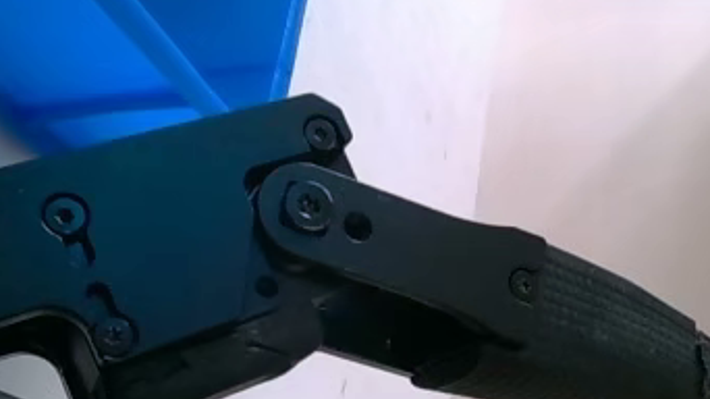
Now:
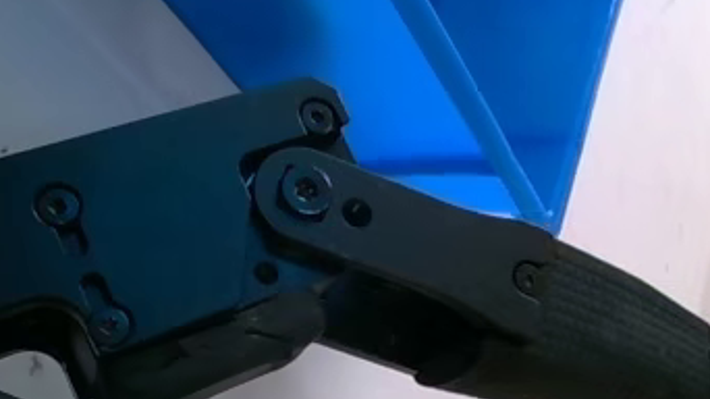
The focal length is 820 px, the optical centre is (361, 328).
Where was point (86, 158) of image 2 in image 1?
on the gripper
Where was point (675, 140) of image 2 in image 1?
[430, 63]
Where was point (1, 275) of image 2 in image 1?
on the gripper
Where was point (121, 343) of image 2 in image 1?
on the gripper
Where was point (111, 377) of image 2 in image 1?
on the gripper
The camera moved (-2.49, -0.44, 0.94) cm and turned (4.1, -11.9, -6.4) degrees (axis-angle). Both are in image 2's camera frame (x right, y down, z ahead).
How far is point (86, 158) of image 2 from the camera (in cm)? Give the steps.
Same point in image 1: it moves with the camera, so can't triangulate
Depth by eye ≈ 7.6 cm
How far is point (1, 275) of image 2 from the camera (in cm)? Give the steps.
Same point in image 1: it moves with the camera, so can't triangulate
Depth by eye ≈ 7.1 cm
